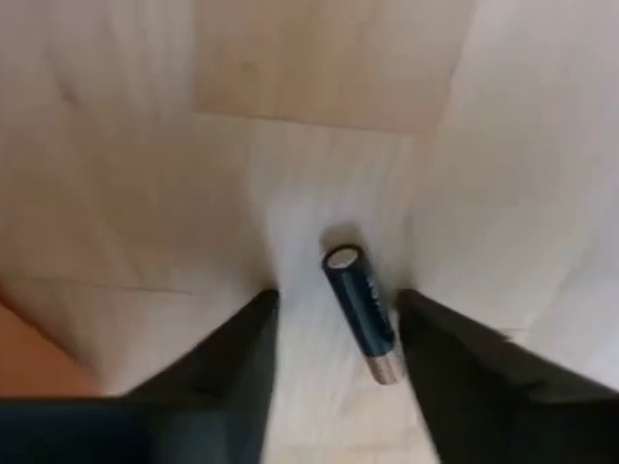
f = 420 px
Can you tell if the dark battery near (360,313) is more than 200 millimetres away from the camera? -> No
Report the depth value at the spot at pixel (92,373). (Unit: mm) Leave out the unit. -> 100
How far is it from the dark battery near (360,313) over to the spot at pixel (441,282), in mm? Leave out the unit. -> 18
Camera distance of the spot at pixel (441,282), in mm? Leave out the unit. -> 86
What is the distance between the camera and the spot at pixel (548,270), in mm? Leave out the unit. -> 85
